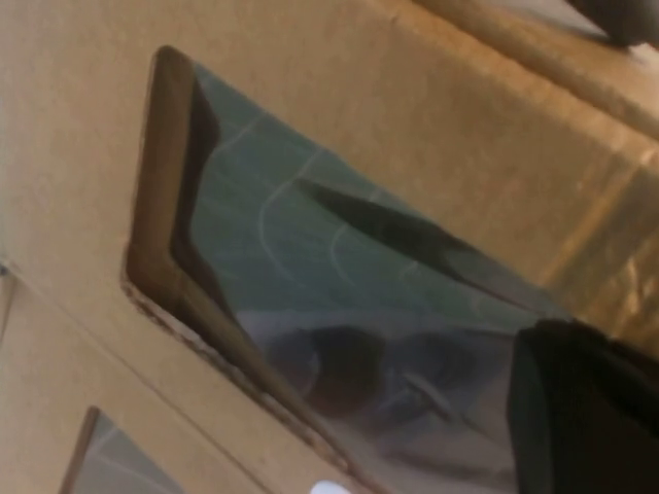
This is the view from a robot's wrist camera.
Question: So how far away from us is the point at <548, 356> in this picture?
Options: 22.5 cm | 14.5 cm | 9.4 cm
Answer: 9.4 cm

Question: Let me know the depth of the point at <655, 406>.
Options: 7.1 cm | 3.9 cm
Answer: 7.1 cm

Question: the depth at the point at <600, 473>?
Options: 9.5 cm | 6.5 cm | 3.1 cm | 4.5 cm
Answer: 4.5 cm

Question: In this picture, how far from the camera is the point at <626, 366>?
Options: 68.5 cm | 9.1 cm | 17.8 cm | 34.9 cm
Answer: 9.1 cm

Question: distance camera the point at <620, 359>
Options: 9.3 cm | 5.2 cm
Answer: 9.3 cm

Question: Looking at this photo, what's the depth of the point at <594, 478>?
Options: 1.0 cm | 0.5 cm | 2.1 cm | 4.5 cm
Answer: 4.5 cm

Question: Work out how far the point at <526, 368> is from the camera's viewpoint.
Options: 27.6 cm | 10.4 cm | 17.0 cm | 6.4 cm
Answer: 10.4 cm

